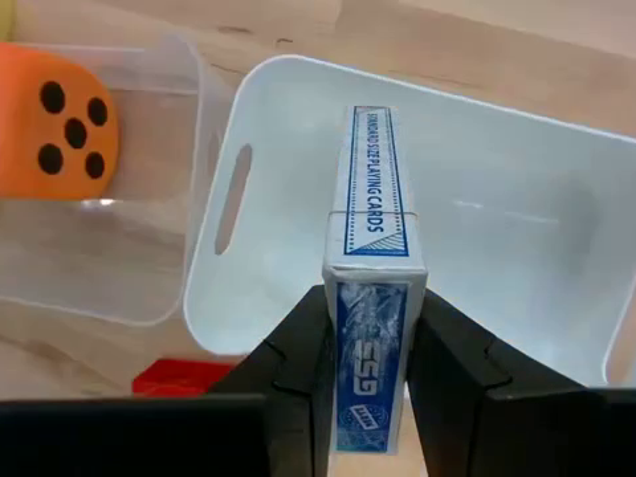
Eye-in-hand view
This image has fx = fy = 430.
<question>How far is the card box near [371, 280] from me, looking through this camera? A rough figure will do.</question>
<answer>0.08 metres</answer>
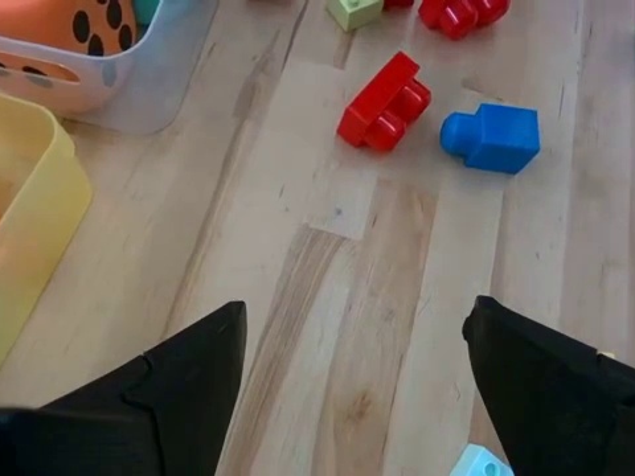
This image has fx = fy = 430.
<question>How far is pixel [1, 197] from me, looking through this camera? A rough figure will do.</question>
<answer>0.27 metres</answer>
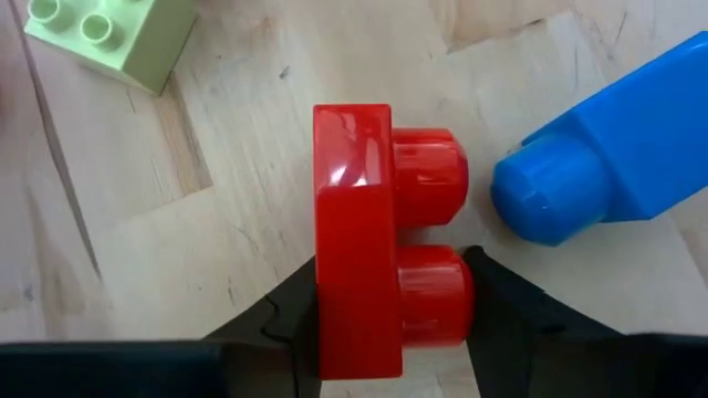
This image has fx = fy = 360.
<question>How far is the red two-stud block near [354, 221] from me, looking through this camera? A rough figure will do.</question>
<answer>0.08 metres</answer>
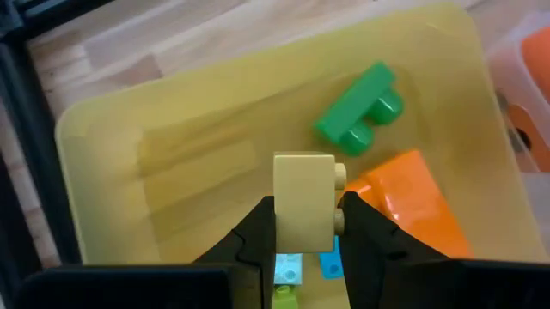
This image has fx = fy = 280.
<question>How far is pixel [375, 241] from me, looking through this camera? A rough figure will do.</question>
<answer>0.07 metres</answer>
